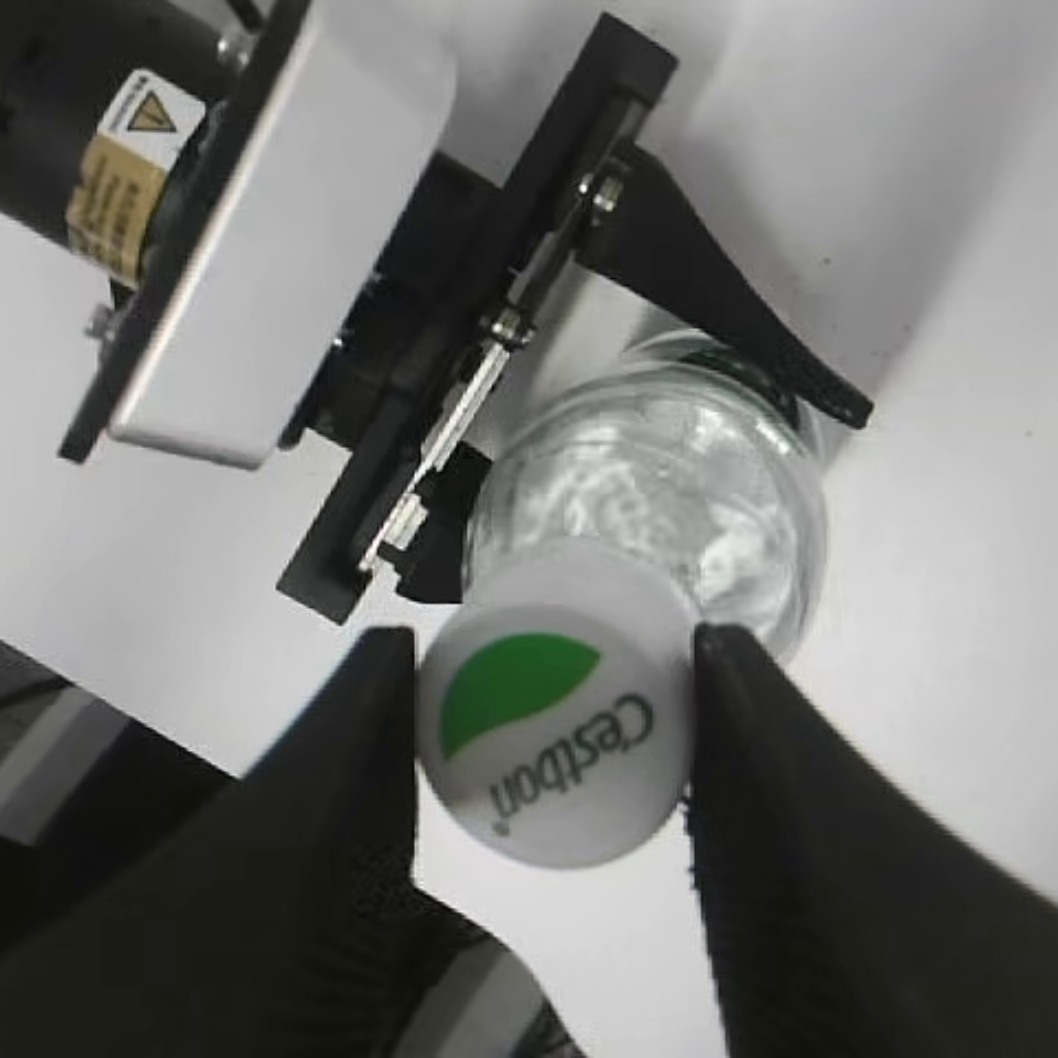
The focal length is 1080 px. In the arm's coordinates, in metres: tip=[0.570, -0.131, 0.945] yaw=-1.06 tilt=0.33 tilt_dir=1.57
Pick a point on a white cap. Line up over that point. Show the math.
White cap: at (556, 721)
Going straight down, the gripper lands at: (559, 715)
Offset right in the picture: about 0.003 m
Offset up in the picture: about 0.005 m
Picture right, in the arm's axes = (cos(yaw), sin(yaw)) = (cos(-1.06), sin(-1.06)) = (0.489, -0.872)
Picture up, in the arm's axes = (-sin(yaw), cos(yaw)) = (0.872, 0.489)
Move = offset right * picture right + offset up * picture up = 0.003 * (0.489, -0.872) + 0.005 * (0.872, 0.489) = (0.006, 0.000) m
Goal = tip + move = (0.570, -0.131) + (0.006, 0.000) = (0.576, -0.131) m
Length of the move = sqrt(0.006^2 + 0.000^2) = 0.006 m
Lined up before the move (within 0.02 m)? 0.006 < 0.02, so yes
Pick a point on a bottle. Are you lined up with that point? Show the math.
Bottle: at (655, 505)
Going straight down, the gripper lands at: (559, 715)
Offset right in the picture: about 0.004 m
Offset up in the picture: about 0.015 m
Picture right, in the arm's axes = (cos(yaw), sin(yaw)) = (cos(-1.06), sin(-1.06)) = (0.489, -0.872)
Picture up, in the arm's axes = (-sin(yaw), cos(yaw)) = (0.872, 0.489)
Move = offset right * picture right + offset up * picture up = 0.004 * (0.489, -0.872) + 0.015 * (0.872, 0.489) = (0.015, 0.004) m
Goal = tip + move = (0.570, -0.131) + (0.015, 0.004) = (0.585, -0.127) m
Length of the move = sqrt(0.015^2 + 0.004^2) = 0.016 m
Lined up (within 0.02 m)? 0.016 < 0.02, so yes
